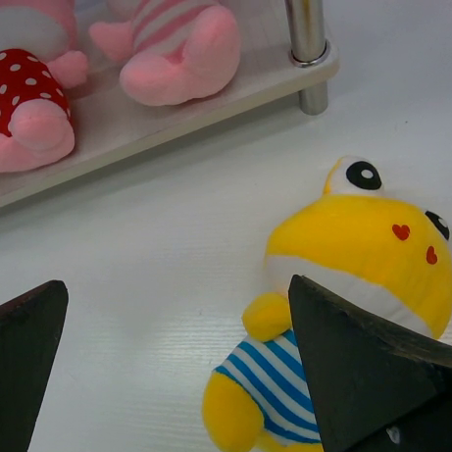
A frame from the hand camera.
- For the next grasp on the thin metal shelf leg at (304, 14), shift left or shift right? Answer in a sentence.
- Relative to my fingers, the thin metal shelf leg at (304, 14) is on my right.
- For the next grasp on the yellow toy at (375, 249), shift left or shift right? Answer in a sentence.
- Relative to my fingers, the yellow toy at (375, 249) is on my right.
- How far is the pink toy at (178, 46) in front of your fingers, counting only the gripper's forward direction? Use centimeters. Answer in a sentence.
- The approach-axis offset between the TCP and the pink toy at (178, 46) is 19.1 cm.
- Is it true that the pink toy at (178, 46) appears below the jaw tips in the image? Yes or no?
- No.
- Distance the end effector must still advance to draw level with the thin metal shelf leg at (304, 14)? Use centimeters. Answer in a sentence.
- For the fingertips to be even with the thin metal shelf leg at (304, 14), the arm must advance 20.4 cm.
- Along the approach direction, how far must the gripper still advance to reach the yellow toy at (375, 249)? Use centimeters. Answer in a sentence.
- The axial distance from the jaws to the yellow toy at (375, 249) is 4.9 cm.
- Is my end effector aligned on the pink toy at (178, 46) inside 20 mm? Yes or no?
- yes
